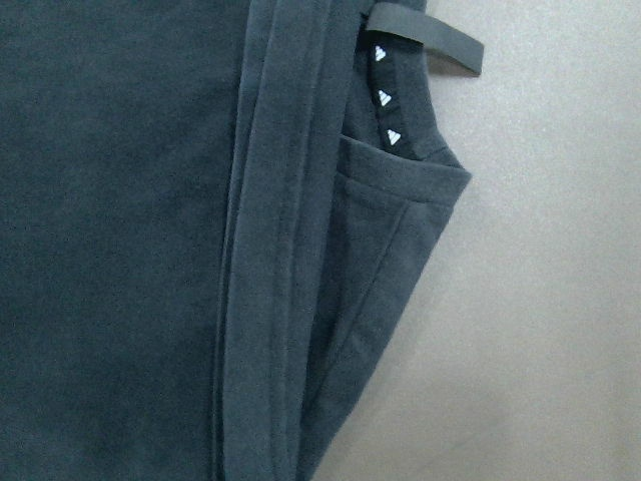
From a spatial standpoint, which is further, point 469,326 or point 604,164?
point 604,164

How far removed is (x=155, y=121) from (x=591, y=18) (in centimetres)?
20.3

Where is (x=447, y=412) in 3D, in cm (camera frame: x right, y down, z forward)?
(4.6, 6.3, 16.8)

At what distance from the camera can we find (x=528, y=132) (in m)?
0.20

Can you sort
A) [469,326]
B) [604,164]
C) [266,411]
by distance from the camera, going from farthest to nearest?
[604,164]
[469,326]
[266,411]

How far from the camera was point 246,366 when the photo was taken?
0.512ft

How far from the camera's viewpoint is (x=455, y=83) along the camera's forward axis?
204 millimetres

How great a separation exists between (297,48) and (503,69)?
94mm

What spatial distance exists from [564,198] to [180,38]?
17.3 centimetres

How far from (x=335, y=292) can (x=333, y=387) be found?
3.3 centimetres

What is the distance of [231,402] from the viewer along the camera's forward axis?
0.502 feet

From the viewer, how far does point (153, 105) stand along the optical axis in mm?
185

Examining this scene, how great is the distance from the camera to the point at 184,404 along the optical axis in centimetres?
15.7

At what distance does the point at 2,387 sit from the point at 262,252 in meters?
0.10

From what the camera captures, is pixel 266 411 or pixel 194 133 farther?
pixel 194 133

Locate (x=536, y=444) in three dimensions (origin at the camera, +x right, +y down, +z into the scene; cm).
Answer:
(7.7, 7.4, 16.7)

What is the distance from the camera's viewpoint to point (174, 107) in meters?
0.18

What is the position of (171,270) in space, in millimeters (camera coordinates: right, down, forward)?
(-55, 11, 169)

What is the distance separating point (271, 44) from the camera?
183 millimetres

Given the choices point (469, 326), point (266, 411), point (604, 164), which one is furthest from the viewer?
point (604, 164)

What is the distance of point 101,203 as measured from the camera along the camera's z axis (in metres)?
0.17

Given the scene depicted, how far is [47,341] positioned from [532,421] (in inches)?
6.92

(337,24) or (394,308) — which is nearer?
(394,308)
